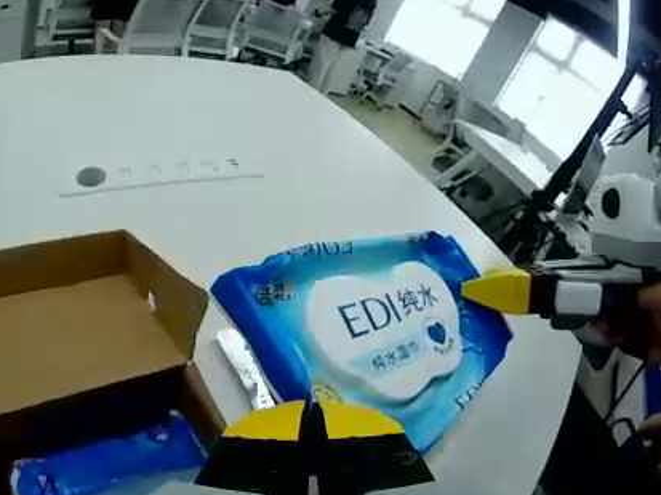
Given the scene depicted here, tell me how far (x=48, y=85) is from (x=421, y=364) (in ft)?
2.489

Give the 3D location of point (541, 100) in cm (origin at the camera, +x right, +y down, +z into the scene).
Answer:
(299.5, -206.4, 375.6)

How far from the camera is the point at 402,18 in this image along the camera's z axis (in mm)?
4662

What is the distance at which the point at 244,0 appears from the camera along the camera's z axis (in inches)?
77.07

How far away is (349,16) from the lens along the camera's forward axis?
2.749 metres

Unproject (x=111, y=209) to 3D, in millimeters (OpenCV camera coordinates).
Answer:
(-241, -43, 315)

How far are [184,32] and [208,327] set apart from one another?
2072 mm

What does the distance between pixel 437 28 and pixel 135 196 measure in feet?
18.600

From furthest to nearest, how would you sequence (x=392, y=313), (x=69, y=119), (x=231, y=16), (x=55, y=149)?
(x=231, y=16)
(x=69, y=119)
(x=55, y=149)
(x=392, y=313)

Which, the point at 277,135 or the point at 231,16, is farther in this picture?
the point at 231,16

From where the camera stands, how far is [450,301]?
0.666 feet

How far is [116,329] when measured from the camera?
0.573ft

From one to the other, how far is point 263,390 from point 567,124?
5036 mm

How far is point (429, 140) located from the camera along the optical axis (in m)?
4.311

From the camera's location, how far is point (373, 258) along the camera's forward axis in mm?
186

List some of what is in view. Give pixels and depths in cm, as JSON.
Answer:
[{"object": "blue wipes pack", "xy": [359, 332], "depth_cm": 15.1}, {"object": "power strip", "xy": [151, 170], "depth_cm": 39.0}]

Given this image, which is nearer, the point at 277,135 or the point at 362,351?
the point at 362,351

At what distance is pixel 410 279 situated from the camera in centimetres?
19.4
